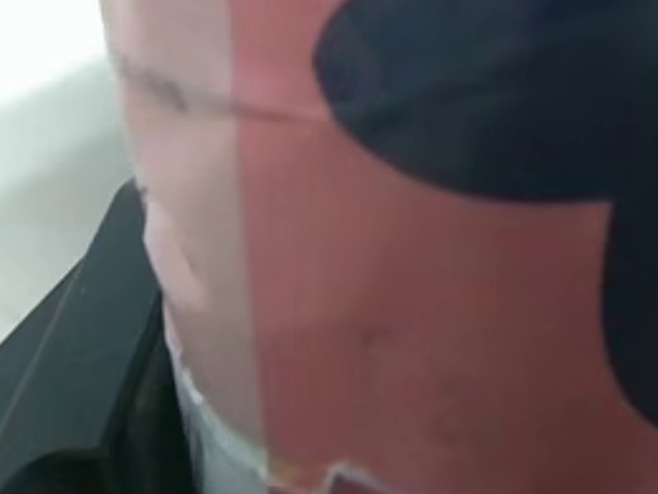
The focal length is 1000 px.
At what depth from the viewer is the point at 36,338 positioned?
6.9cm

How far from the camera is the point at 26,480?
2.44 inches

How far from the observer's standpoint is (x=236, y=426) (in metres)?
0.060

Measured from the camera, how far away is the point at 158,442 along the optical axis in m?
0.065
